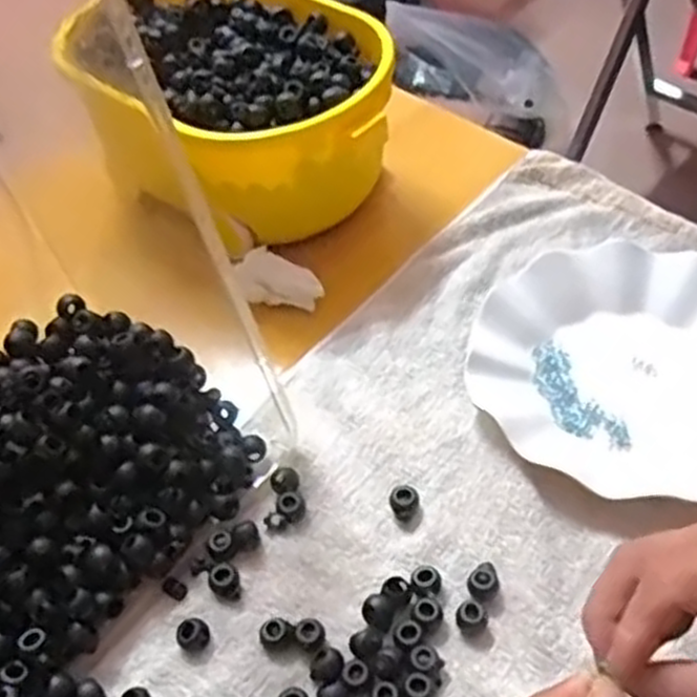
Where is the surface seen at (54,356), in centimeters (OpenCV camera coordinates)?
(-15.9, 0.5, 46.4)

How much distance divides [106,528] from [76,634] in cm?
5.2

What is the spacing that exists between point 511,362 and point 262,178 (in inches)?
7.46

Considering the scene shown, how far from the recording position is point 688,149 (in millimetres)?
1487

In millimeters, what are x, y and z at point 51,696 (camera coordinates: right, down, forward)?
(-134, 157, 374)

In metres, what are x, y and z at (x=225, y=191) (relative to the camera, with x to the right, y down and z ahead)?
(-0.077, -0.097, 0.538)

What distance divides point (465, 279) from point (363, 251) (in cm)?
9.7

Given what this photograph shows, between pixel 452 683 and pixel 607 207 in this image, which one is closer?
pixel 452 683

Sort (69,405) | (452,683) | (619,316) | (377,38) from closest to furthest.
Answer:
(452,683)
(69,405)
(619,316)
(377,38)

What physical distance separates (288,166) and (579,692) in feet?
1.137

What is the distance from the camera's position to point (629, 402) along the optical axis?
18.44 inches

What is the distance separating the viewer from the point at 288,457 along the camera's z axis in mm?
463

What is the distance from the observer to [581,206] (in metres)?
0.588

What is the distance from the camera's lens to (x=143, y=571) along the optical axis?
41.5cm

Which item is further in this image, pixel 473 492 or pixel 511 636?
pixel 473 492

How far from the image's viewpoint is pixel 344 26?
59.2cm

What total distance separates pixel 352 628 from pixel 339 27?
15.83 inches

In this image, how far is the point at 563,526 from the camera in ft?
1.401

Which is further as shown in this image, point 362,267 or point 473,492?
point 362,267

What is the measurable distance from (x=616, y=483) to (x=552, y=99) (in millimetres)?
1205

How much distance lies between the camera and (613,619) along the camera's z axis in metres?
0.321

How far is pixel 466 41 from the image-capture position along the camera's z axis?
1.430m

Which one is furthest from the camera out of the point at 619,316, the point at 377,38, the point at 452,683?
the point at 377,38
